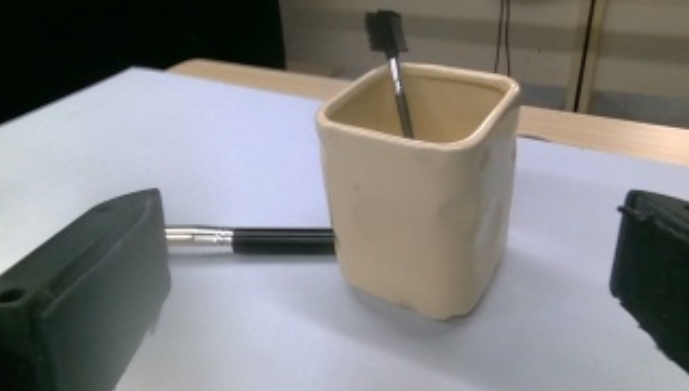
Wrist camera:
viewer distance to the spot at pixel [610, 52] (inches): 51.0
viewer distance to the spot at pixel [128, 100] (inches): 22.1
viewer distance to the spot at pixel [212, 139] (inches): 17.7
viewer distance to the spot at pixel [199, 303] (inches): 11.0
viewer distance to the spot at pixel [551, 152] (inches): 14.5
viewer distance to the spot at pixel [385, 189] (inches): 8.2
